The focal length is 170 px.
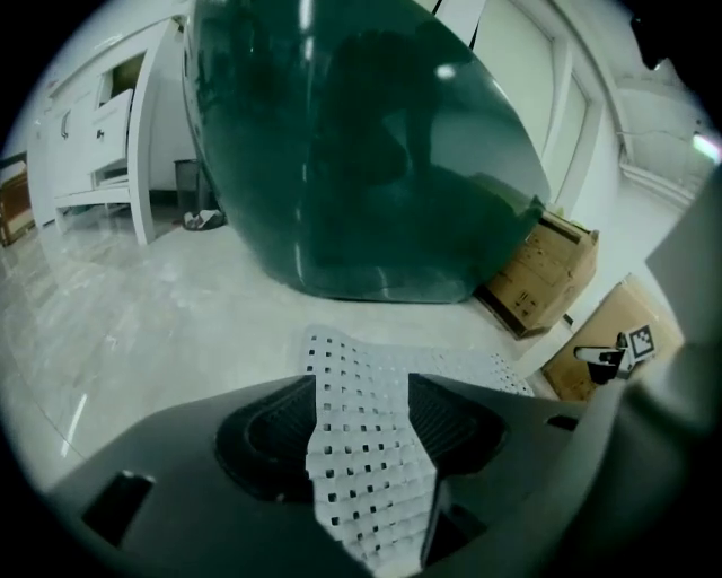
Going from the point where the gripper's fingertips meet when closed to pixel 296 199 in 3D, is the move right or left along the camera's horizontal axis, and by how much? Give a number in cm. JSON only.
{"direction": "left", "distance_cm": 11.1}

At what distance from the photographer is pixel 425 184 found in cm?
24.3

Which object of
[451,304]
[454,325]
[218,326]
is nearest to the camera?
[218,326]

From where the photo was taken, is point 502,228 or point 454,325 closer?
point 502,228

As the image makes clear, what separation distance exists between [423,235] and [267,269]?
37.0 centimetres

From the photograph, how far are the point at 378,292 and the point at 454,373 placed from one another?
0.895 ft

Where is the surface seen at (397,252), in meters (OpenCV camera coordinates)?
(0.073, -0.080, 0.351)

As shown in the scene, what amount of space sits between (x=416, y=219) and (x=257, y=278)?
402 millimetres

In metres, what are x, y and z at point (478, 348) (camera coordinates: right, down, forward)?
(0.364, 0.183, 0.462)

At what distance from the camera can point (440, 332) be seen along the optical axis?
467 millimetres

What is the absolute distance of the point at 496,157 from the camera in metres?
0.21

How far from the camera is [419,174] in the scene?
228 millimetres

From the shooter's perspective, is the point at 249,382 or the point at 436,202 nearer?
the point at 249,382

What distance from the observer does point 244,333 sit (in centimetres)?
27.6

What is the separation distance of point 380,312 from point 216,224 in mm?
765

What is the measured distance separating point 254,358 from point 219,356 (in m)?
0.06

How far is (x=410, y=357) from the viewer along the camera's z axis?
13.91 inches

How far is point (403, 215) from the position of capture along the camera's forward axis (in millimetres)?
284

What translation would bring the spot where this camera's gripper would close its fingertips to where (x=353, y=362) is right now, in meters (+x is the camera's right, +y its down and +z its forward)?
(-0.025, 0.080, 0.187)

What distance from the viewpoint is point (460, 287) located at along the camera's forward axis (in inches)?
21.27

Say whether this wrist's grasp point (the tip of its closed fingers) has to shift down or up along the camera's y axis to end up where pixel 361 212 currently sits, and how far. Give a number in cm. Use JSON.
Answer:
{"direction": "up", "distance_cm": 18.2}

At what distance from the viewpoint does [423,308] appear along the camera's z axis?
0.54m

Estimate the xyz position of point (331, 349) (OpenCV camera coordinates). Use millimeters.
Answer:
(-59, 109, 301)

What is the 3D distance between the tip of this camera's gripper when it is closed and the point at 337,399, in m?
0.17

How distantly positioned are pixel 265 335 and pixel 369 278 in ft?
0.83

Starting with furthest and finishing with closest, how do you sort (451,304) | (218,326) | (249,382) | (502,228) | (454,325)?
(451,304)
(454,325)
(502,228)
(218,326)
(249,382)

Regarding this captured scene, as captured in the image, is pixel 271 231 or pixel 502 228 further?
pixel 502 228
